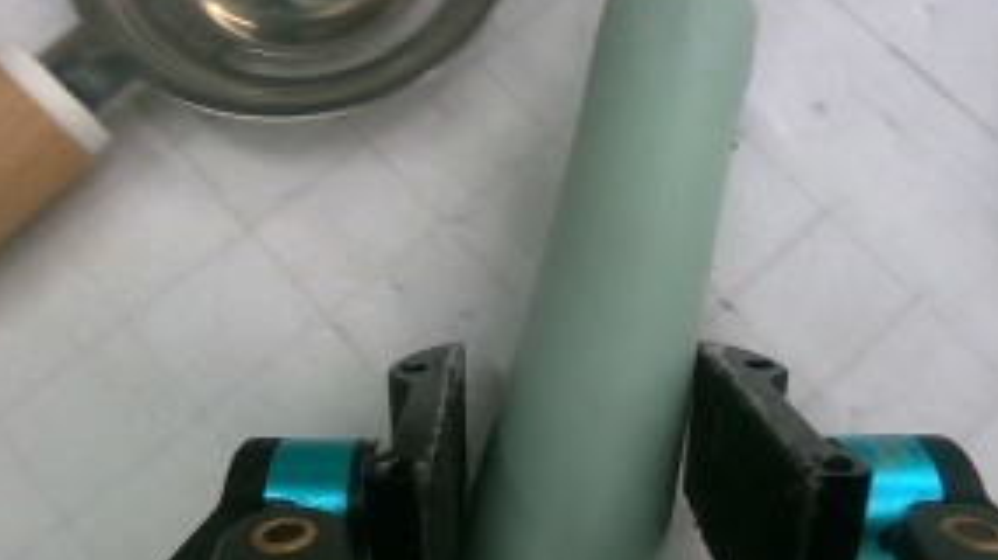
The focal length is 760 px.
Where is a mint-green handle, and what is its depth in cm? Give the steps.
Position in the image: (576, 488)
Edges: (511, 369), (685, 411)
Span in pixels = √((685 − 511)² + (411 − 369)²) = 179 px
Actual span ≈ 2.0 cm
Depth = focal length × actual span ÷ span in pixels = 760 × 2.0 ÷ 179 = 8.5 cm
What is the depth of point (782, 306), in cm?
11.8
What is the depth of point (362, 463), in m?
0.072
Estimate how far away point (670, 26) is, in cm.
8.9
